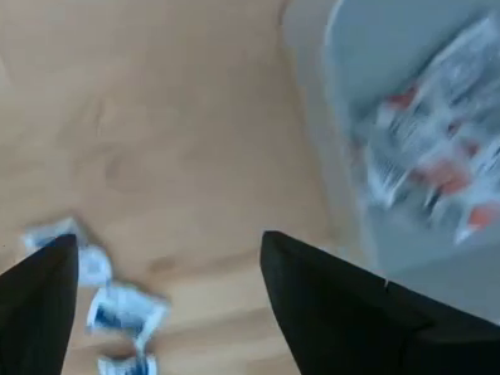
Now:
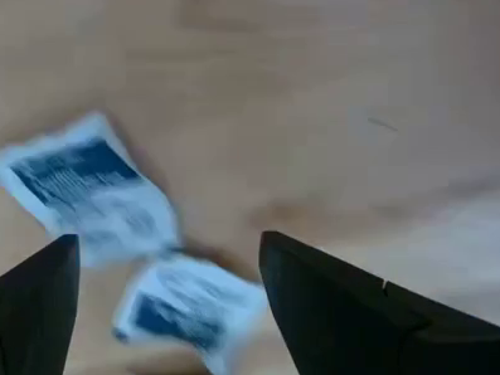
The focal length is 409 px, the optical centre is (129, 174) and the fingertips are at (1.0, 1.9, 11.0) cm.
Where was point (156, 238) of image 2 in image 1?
[103, 275]
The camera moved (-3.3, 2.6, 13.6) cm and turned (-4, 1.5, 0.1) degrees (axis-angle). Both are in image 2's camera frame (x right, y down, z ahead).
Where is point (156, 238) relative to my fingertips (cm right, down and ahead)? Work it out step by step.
Same point in image 1: (103, 275)
Lens distortion: small
Corrected for the turn = (103, 275) rotated by (4, -1.5, -0.1) degrees = (93, 245)
Shift in x = 93 - 156 = -63 px
Pixels from centre = 93 - 129 = -36 px
Depth = (focal length * move right - pixels from centre * move ahead) / shift = (409 * (-3.3) - (-36) * 13.6) / (-63) = (-1349.7 - (-489.6)) / (-63) = -860.1 / (-63) = 13.7 cm
Right of the camera = (x - centre x) * depth / focal length = (156 - 129) * 13.7 / 409 = 0.9 cm
Down from the camera = (y - centre y) * depth / focal length = (238 - 174) * 13.7 / 409 = 2.1 cm
Offset = (right, down, depth) - fingertips = (0.9, 2.1, 13.7) - (1.0, 1.9, 11.0) = (-0.1, 0.2, 2.7) cm
Is that point where the fingertips would close? no
